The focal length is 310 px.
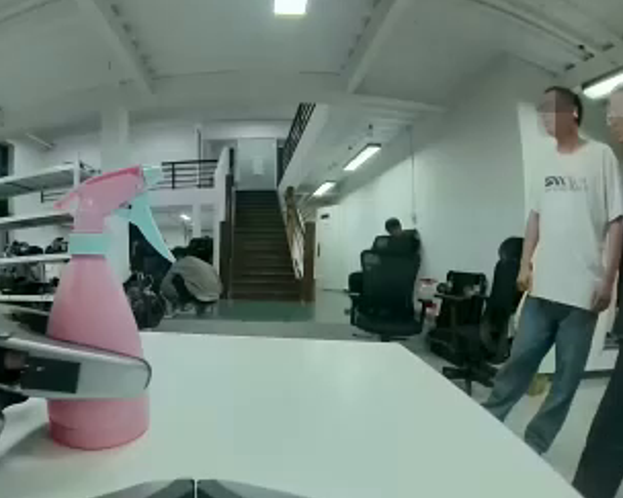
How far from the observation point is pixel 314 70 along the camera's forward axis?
10.749 ft

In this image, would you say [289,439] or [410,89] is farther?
[410,89]

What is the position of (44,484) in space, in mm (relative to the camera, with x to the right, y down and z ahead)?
(-158, 145, 106)

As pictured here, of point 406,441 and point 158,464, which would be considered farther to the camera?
point 406,441

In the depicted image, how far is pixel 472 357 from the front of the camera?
7.927ft

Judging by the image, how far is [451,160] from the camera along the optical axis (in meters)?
3.635

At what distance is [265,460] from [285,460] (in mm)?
16

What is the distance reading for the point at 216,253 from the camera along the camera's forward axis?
190.10 inches

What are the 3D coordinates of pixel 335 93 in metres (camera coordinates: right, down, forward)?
(0.324, -1.681, 3.510)

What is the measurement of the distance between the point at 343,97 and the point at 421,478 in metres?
3.809

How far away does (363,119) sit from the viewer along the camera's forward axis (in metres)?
4.324

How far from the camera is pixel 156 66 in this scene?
9.184ft

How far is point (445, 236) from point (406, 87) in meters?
1.629

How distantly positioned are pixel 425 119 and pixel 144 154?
396.4cm

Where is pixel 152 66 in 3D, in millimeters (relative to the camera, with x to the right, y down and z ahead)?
(-1406, -1933, 2785)

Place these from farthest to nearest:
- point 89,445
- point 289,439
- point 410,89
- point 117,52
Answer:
point 410,89
point 117,52
point 289,439
point 89,445

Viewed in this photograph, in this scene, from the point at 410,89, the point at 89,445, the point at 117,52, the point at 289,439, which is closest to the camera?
the point at 89,445

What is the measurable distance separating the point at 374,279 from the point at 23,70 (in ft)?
12.353

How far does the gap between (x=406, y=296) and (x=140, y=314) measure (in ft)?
7.500

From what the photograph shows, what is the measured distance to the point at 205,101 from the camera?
126.40 inches

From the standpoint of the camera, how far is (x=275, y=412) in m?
0.276

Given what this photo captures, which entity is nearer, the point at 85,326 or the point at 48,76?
the point at 85,326

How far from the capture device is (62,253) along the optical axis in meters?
2.382
